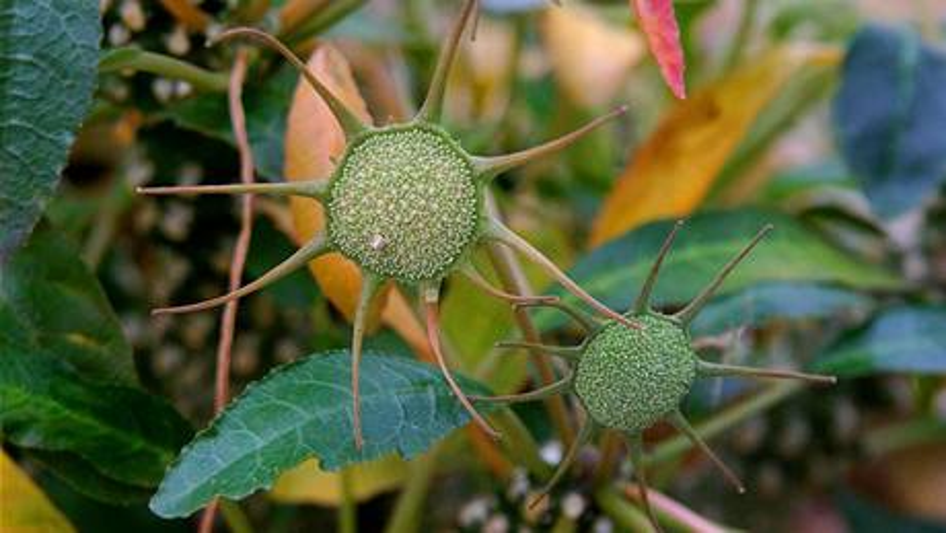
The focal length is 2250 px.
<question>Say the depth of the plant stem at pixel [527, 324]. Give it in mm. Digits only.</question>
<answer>211</answer>
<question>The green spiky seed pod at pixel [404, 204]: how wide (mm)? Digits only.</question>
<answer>13</answer>
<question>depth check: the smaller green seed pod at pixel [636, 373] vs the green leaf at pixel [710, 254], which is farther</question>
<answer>green leaf</answer>
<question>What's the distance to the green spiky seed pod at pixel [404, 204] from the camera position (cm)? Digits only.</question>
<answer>19.1</answer>
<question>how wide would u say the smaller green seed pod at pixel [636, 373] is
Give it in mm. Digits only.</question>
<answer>11</answer>
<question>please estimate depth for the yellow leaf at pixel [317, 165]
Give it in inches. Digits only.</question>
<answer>8.5</answer>
